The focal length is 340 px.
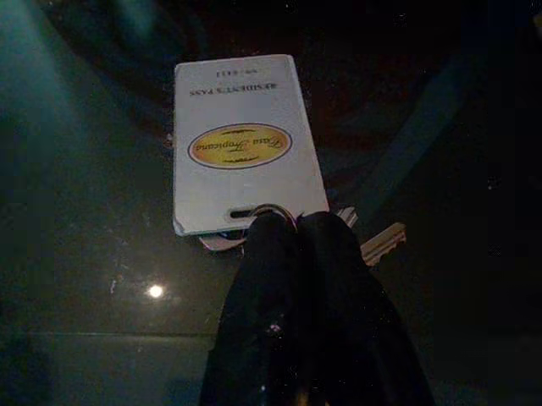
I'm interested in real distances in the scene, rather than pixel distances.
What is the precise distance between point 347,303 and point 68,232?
108 millimetres

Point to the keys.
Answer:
(382, 241)

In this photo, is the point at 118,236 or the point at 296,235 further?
the point at 118,236

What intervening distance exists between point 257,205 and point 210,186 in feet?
0.06

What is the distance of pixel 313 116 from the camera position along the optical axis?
0.503ft

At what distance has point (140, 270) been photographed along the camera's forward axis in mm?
120

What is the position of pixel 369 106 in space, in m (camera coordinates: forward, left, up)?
(0.159, -0.046, 0.043)

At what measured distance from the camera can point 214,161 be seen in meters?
0.13

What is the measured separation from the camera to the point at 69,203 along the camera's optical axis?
129mm

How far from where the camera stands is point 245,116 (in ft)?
0.45

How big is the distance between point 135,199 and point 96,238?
19 mm

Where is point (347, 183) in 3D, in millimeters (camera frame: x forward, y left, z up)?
(138, -31, 6)

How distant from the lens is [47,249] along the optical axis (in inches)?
4.81

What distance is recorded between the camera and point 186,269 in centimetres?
11.9

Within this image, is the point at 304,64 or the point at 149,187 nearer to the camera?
the point at 149,187

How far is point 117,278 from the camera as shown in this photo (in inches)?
4.66

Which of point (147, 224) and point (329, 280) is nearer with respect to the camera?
point (329, 280)

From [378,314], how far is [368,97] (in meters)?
0.12
